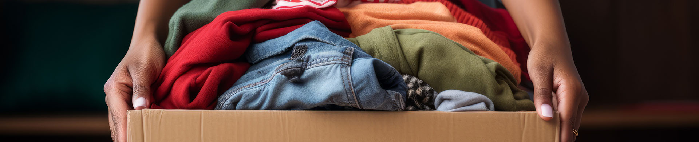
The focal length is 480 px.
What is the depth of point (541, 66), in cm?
57.4
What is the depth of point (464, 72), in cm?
53.6
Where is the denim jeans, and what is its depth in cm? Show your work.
Pixel: (314, 75)
Edge pixels: (226, 91), (402, 77)
Size in pixels = sqrt((402 - 226)^2 + (91 - 77)^2) = 177 px
True size ≈ 17.6 cm
Depth = focal length * true size / size in pixels = 480 * 17.6 / 177 = 47.7 cm
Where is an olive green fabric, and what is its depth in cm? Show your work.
Pixel: (444, 64)
Edge pixels: (350, 38), (533, 103)
Size in pixels = sqrt((533 - 350)^2 + (103 - 38)^2) = 194 px
True size ≈ 22.3 cm
Depth = focal length * true size / size in pixels = 480 * 22.3 / 194 = 55.2 cm
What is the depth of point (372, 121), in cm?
46.1
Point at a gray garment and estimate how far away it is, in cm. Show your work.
Pixel: (463, 101)
Edge pixels: (435, 99), (492, 103)
Size in pixels = sqrt((492 - 435)^2 + (103 - 99)^2) = 57 px
True size ≈ 5.8 cm
Depth = focal length * true size / size in pixels = 480 * 5.8 / 57 = 48.8 cm
